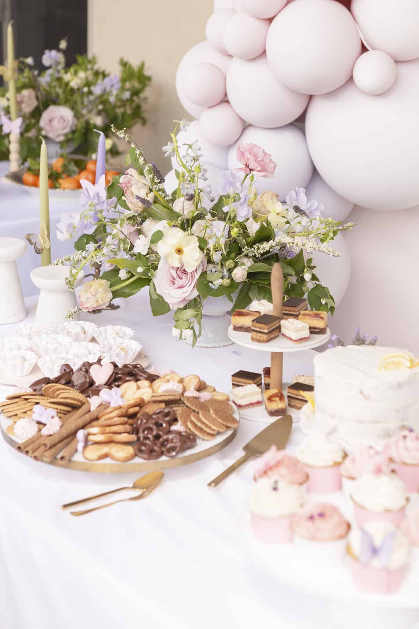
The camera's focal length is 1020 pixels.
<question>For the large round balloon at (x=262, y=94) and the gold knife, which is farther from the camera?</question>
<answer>The large round balloon.</answer>
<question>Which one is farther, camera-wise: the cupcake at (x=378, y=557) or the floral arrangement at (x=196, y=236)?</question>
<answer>The floral arrangement.</answer>
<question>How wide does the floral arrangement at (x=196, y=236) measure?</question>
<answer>About 57cm.</answer>
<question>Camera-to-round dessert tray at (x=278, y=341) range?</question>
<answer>About 170cm.</answer>
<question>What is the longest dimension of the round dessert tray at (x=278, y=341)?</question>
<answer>About 16cm.</answer>
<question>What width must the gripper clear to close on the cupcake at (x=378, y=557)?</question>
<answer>About 7cm.</answer>
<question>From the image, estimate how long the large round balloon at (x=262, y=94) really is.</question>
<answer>About 19cm.</answer>
